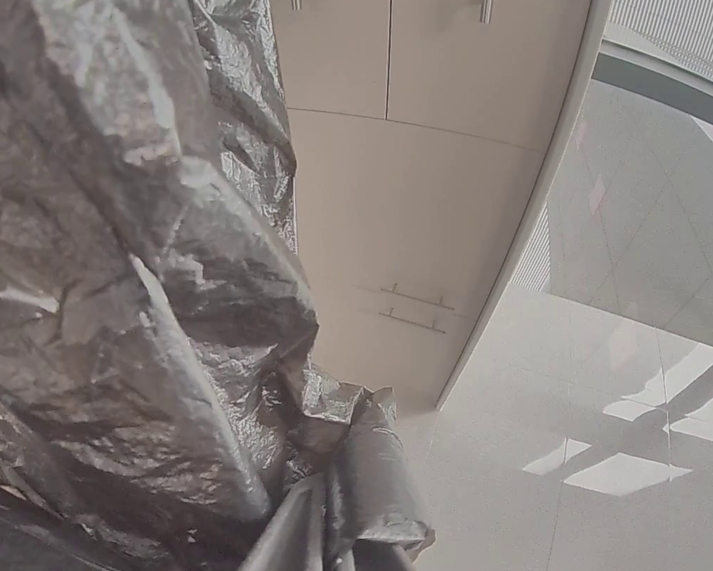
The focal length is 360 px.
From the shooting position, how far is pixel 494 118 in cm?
43.0

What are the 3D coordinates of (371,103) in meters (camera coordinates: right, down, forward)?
(0.023, -0.251, 0.474)

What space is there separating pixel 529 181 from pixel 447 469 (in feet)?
2.467

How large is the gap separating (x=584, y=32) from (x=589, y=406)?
1.048 meters

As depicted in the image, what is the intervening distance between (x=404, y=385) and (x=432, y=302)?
372mm

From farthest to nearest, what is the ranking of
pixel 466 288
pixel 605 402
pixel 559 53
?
pixel 605 402
pixel 466 288
pixel 559 53

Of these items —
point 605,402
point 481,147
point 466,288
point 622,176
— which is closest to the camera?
point 481,147

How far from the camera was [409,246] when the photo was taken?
644mm

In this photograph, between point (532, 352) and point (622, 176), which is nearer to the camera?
point (622, 176)

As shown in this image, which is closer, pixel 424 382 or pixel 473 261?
pixel 473 261

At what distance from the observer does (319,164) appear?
57.8 centimetres

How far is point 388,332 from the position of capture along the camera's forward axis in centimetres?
85.5

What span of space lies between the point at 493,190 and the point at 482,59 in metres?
0.186

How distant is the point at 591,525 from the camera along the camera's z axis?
753 millimetres

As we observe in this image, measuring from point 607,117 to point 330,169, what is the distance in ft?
2.395

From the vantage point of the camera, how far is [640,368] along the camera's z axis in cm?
107.2

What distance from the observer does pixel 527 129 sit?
422mm

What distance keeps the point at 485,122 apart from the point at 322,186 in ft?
0.937

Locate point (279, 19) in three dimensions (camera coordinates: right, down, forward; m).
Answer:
(-0.095, -0.357, 0.417)

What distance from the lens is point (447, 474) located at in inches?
34.70

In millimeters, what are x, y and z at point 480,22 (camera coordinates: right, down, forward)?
(143, -292, 346)

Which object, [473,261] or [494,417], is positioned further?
[494,417]

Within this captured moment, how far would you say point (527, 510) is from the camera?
799 mm
